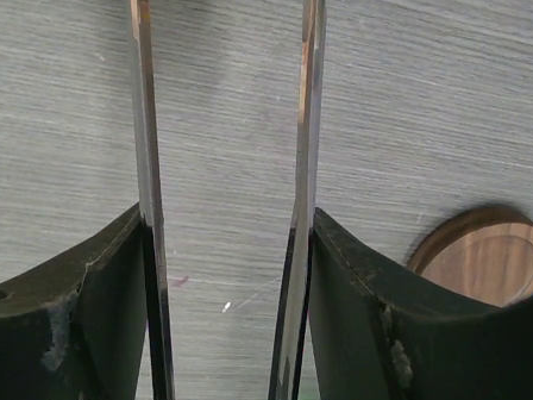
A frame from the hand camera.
Operator: how much do we shift the wrist sideways to center the fingers on the brown coaster at (488,255)
Tell me briefly.
Robot: Maybe 15.1 cm to the right.
Operator: How far ahead, along the approach direction, is the brown coaster at (488,255) from the gripper fingers? Tell me briefly.
Robot: 5.1 cm more.
